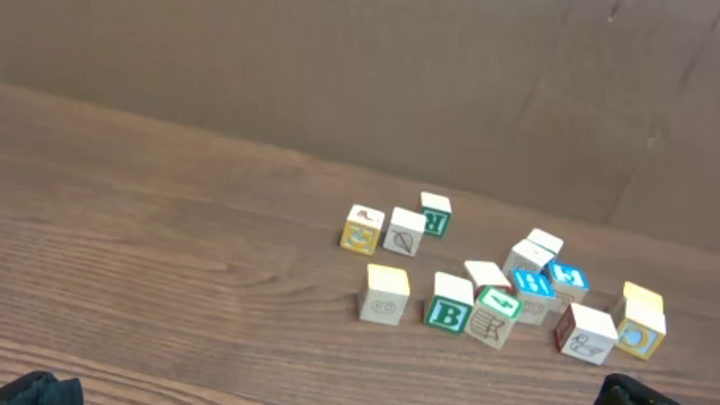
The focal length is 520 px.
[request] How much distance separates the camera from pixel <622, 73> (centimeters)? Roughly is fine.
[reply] ~58 cm.
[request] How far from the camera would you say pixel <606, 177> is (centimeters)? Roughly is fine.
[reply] ~63 cm.
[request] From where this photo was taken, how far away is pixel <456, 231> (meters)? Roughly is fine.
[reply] ~0.54 m.
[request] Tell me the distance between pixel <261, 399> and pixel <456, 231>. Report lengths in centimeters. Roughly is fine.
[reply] ~30 cm.
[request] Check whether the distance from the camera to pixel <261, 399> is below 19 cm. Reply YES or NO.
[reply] NO.
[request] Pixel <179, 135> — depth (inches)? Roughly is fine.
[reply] ~23 in.
